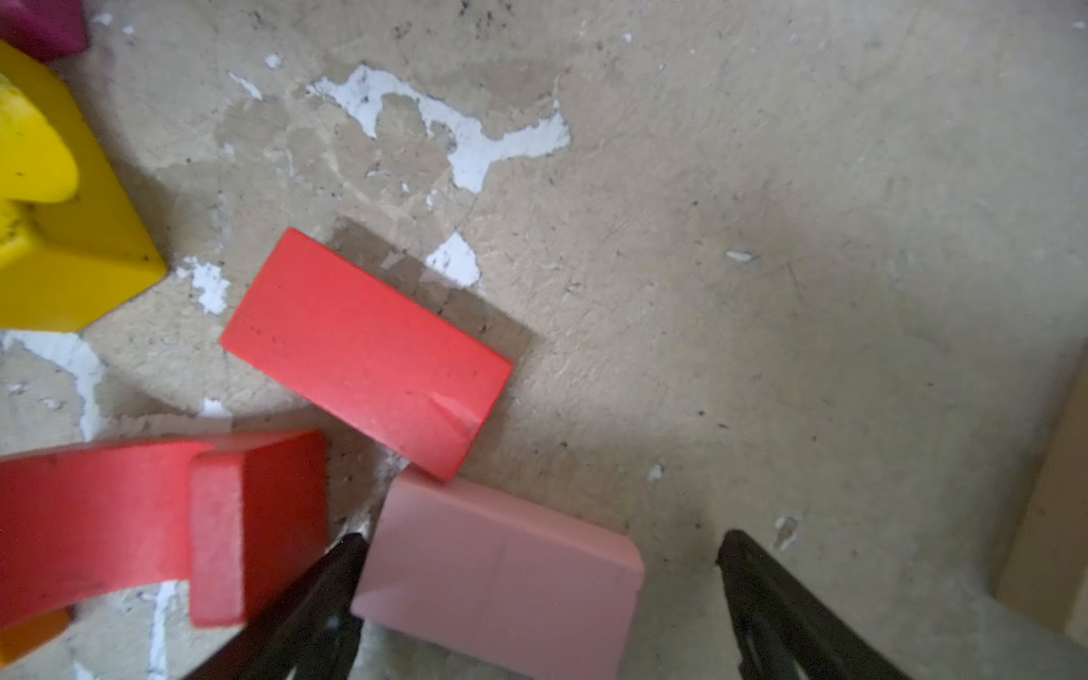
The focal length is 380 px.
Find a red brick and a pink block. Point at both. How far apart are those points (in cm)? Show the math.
Red brick: pixel (364, 352), depth: about 8.7 cm
Pink block: pixel (500, 576), depth: about 8.6 cm
Offset across the image: about 5.6 cm
Depth offset = 8.7 - 8.6 = 0.1 cm
Total distance = sqrt(offset across the image^2 + depth offset^2) = sqrt(5.6^2 + 0.1^2) = 5.6 cm
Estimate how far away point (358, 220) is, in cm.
10.2
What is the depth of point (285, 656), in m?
0.07
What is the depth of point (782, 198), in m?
0.11
